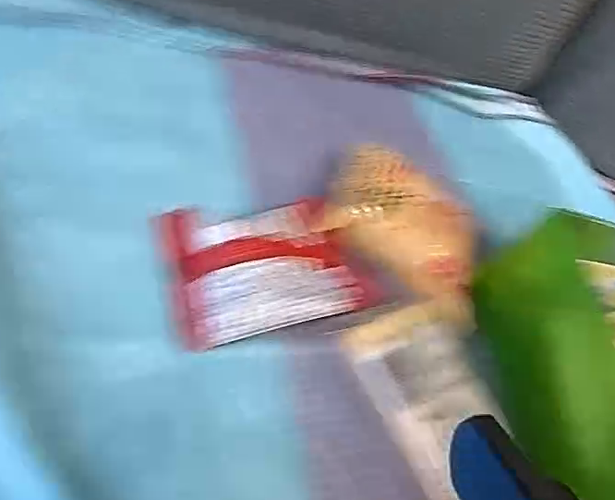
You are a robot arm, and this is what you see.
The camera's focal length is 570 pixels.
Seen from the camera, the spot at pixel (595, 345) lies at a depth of 23.1 cm.
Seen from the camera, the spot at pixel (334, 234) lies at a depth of 26.1 cm.
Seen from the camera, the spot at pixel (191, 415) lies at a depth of 18.6 cm.
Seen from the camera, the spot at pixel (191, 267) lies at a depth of 21.8 cm.
